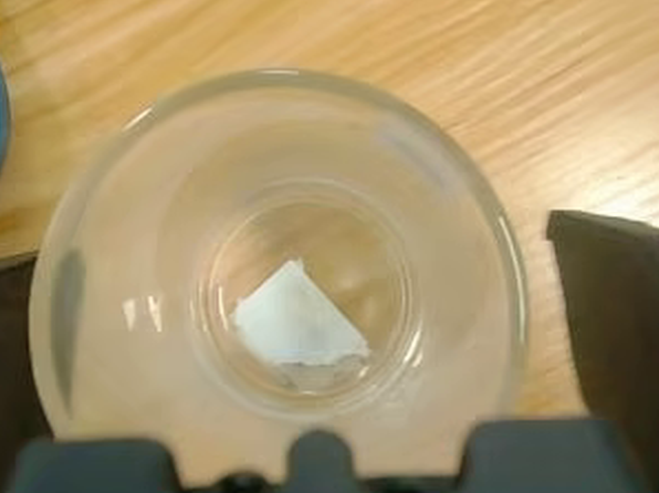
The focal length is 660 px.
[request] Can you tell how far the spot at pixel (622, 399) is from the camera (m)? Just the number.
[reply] 0.100
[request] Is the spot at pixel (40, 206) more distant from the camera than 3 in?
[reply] Yes
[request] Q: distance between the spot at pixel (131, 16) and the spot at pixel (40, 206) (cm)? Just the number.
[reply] 5.7
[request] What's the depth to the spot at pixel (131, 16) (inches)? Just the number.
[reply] 7.1
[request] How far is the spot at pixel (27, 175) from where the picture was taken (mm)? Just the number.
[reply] 180
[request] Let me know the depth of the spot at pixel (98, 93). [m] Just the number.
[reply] 0.180
